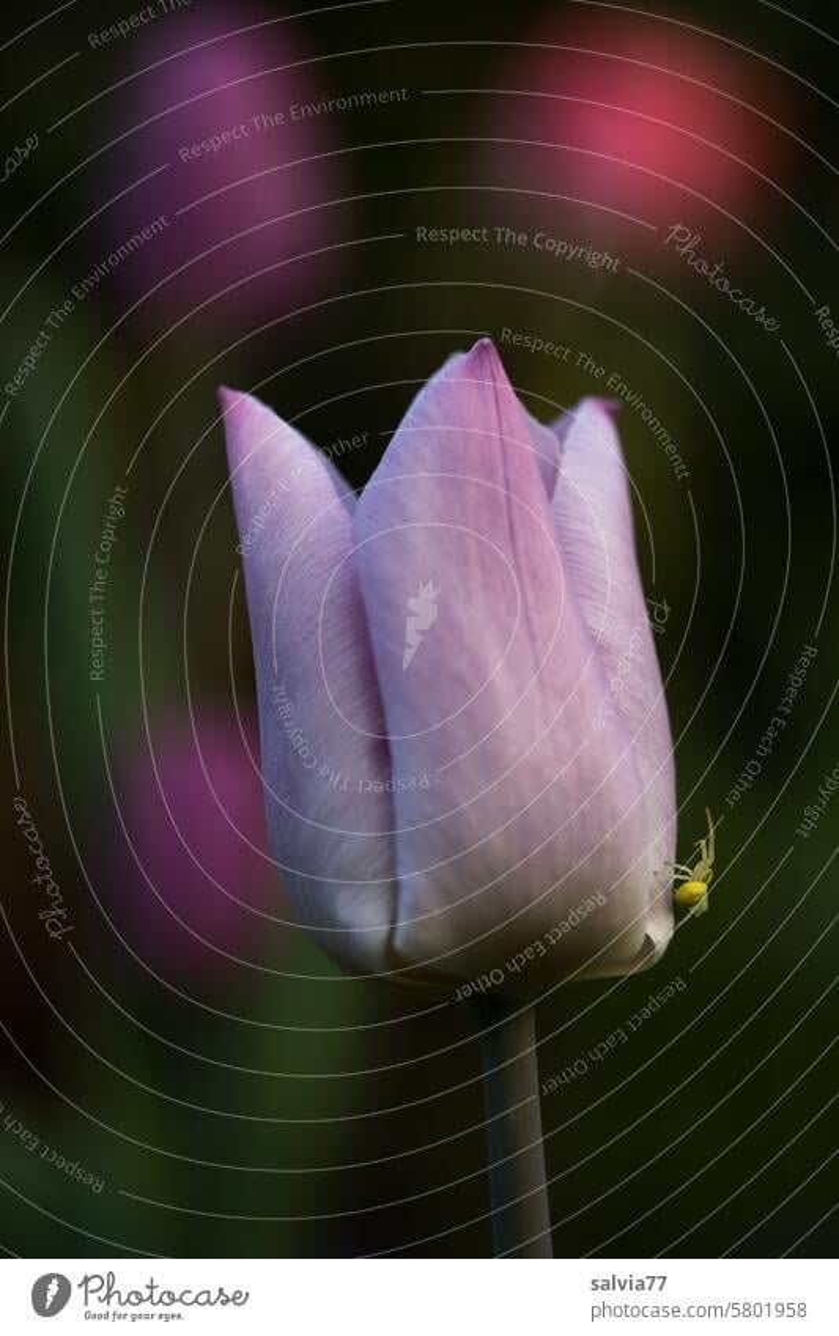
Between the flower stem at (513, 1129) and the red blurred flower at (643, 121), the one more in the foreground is the flower stem.
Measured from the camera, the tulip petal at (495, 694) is 8.9 inches away.
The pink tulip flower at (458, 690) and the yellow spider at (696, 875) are 1.9 inches apart.
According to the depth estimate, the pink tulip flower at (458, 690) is 8.9 inches from the camera.
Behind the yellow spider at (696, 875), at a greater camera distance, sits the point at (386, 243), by 2.2 inches.
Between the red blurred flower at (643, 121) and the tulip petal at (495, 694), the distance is 5.8 inches.
